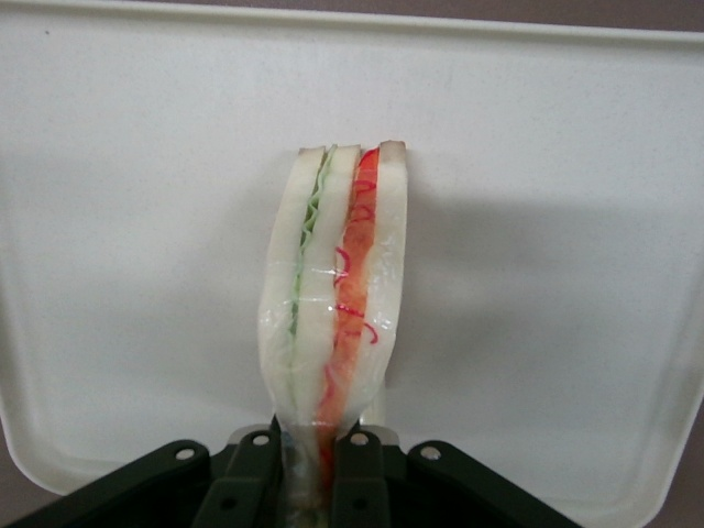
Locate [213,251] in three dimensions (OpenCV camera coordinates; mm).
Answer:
(-72, -9, 217)

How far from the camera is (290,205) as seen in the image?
15.2 centimetres

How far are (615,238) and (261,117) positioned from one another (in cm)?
17.7

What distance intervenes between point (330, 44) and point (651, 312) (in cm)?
20.3

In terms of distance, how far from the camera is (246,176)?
204mm

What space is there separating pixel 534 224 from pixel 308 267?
12.4 centimetres

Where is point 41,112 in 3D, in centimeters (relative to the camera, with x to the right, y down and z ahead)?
(-14.7, -7.4, 19.9)

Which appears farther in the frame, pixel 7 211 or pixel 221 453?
pixel 7 211

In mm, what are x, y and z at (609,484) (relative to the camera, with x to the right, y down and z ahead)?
(150, 127, 250)

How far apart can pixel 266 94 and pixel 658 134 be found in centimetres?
17.6

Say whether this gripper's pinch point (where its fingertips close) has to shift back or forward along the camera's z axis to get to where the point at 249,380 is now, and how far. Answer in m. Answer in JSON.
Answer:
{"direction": "forward", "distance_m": 0.076}

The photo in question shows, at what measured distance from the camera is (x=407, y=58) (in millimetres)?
185

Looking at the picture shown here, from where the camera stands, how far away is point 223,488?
9.0 centimetres

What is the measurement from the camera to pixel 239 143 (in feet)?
0.654

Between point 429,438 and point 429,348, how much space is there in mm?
59

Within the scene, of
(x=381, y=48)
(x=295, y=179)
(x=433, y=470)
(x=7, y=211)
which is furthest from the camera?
(x=7, y=211)

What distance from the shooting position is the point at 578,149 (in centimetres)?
19.3

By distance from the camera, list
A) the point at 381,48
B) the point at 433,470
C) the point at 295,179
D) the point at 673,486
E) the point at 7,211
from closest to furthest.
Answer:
the point at 433,470
the point at 295,179
the point at 381,48
the point at 7,211
the point at 673,486

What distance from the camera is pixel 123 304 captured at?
0.750 feet

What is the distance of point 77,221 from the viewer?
21.5 centimetres

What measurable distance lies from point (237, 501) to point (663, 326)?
225mm

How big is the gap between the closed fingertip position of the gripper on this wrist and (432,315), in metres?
0.083

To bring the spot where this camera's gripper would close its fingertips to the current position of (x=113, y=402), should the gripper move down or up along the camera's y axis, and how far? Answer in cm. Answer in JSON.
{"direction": "down", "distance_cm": 2.5}

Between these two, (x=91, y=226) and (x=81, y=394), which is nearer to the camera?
(x=91, y=226)

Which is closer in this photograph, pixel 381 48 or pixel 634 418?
pixel 381 48

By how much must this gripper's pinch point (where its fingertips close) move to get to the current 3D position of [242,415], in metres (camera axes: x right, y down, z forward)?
(-0.053, 0.032, 0.084)

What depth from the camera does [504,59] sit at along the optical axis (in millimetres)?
183
